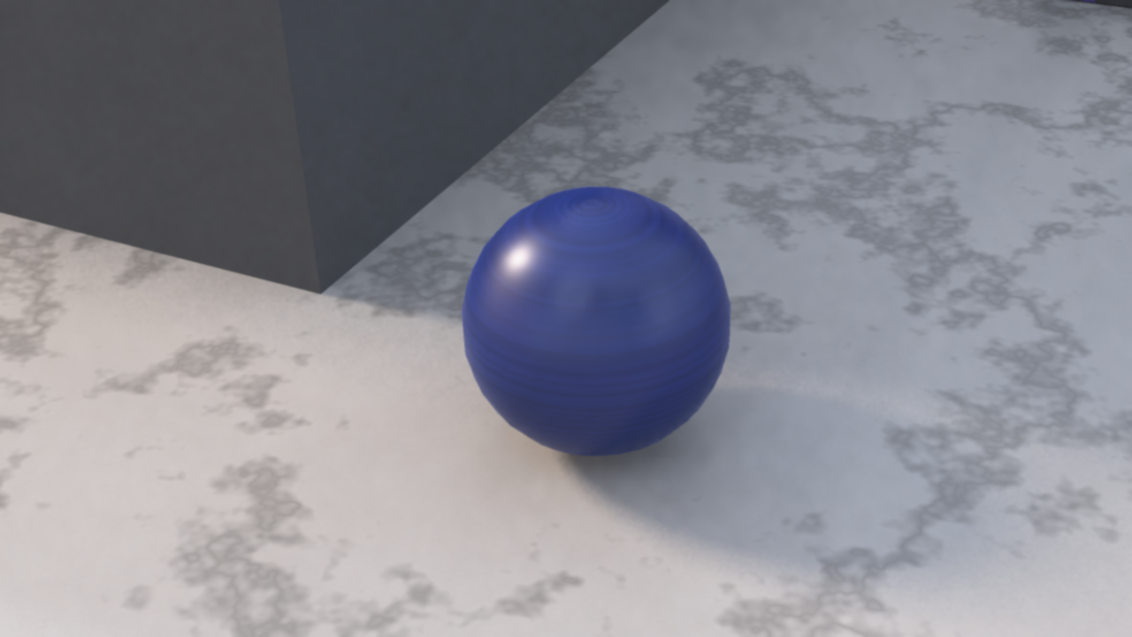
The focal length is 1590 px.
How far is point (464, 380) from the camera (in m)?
0.279
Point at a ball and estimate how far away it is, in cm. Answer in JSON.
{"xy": [596, 321], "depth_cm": 23.3}
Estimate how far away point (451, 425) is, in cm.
26.9
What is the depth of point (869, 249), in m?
0.312
